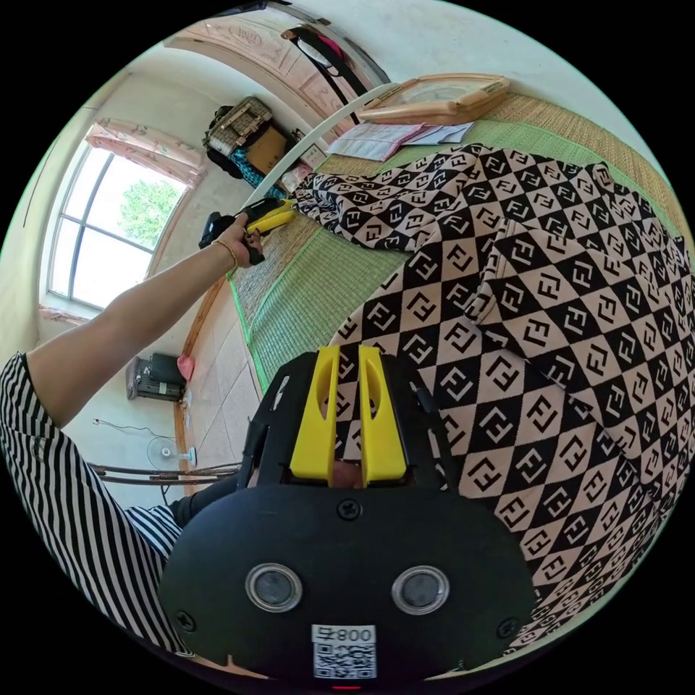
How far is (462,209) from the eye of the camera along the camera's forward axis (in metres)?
0.203

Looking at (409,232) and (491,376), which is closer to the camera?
(491,376)

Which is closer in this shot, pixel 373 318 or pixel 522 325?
pixel 522 325

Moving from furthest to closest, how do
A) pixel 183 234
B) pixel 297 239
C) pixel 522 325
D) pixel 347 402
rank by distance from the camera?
pixel 183 234 → pixel 297 239 → pixel 347 402 → pixel 522 325

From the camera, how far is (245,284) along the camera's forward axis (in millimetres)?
509

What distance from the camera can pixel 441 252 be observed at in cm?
20.7

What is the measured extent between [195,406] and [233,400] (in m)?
1.481

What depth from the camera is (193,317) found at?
2.780 metres

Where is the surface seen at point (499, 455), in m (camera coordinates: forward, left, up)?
(0.139, -0.132, -0.093)

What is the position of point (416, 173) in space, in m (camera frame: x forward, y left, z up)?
(0.263, -0.113, 0.304)

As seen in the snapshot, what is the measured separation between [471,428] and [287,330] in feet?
1.029

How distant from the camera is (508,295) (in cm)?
16.6

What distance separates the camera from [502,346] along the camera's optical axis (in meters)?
0.164

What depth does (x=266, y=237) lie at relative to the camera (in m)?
0.526

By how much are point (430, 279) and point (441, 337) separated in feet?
0.221

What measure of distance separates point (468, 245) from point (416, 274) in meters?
0.073

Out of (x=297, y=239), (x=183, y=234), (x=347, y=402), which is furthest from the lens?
(x=183, y=234)

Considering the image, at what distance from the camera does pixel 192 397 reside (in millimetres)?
2626

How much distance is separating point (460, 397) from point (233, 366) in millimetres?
2152

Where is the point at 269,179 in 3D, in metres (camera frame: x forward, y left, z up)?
(0.497, 0.266, 0.555)

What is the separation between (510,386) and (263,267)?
1.821 feet

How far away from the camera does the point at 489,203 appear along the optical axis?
0.187 metres

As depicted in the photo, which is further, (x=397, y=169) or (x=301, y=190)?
(x=301, y=190)
